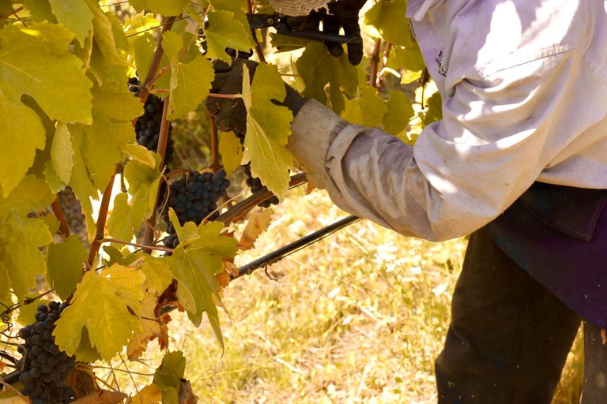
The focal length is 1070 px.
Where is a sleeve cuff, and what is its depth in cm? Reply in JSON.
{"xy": [314, 138], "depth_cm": 153.3}
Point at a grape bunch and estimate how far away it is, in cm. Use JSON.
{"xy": [151, 123], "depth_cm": 157.1}
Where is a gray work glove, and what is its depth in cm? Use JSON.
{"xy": [235, 106], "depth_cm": 152.7}
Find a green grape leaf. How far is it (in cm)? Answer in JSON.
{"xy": [268, 129], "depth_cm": 143.6}
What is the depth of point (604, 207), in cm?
149.0
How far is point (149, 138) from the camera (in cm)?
158.1
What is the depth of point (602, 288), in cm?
151.5
